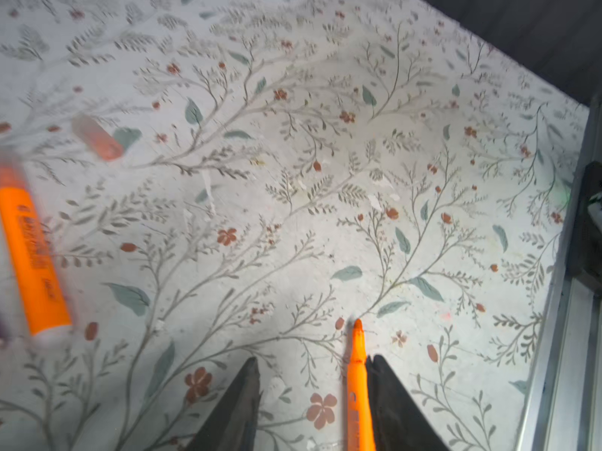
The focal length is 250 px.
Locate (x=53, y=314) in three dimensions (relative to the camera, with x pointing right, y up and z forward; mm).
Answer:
(-132, -44, 142)

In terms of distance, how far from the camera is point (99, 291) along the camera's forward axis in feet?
0.529

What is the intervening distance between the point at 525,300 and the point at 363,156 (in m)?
0.187

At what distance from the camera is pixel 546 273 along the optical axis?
0.229 metres

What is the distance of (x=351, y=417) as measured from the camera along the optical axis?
147mm

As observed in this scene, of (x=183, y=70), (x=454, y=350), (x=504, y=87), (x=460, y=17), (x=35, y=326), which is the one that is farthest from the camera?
(x=460, y=17)

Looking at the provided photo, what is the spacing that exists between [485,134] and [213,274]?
350 millimetres

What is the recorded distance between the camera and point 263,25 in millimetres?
323

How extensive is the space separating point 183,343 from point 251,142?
16.1 centimetres

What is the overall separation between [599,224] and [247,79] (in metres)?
0.403

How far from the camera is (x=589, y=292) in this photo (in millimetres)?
227

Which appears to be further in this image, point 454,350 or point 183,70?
point 183,70

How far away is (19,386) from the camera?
136 millimetres

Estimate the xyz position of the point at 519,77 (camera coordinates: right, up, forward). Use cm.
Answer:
(36.1, 22.8, 39.9)

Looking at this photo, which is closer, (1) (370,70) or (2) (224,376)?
(2) (224,376)

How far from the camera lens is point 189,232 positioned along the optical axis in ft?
0.612

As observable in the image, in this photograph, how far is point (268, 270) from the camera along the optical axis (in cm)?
18.4

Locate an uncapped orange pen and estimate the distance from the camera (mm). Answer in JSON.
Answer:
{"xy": [358, 390], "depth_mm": 149}
